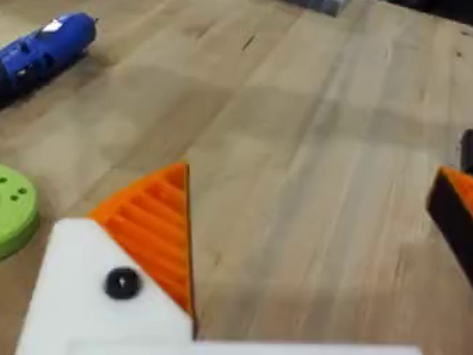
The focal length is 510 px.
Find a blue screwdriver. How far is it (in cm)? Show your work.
Location: (20, 66)
Opposite edges: (10, 44), (36, 87)
Size in pixels = √((36 − 10)² + (87 − 44)²) = 50 px
Physical size ≈ 4.7 cm
Depth = focal length × physical size ÷ size in pixels = 510 × 4.7 ÷ 50 = 47.9 cm
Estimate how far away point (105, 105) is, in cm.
51.2
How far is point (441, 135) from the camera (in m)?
0.566
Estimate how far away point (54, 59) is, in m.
0.518
